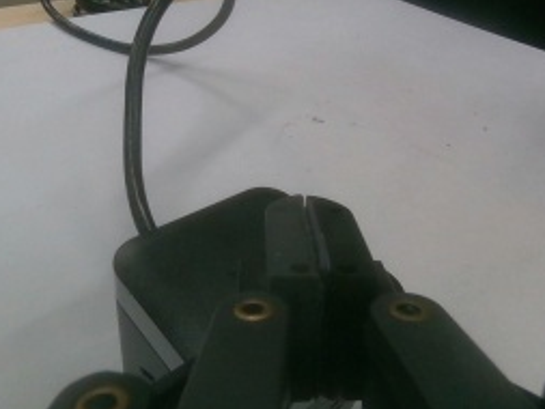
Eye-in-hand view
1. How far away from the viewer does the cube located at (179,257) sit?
118 mm
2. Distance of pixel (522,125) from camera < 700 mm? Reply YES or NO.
YES
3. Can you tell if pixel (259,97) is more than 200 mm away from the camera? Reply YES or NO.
YES
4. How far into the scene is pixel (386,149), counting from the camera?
291 mm
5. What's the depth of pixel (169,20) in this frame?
394 mm
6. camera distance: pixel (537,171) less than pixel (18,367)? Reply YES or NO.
NO
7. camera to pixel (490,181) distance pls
281 mm
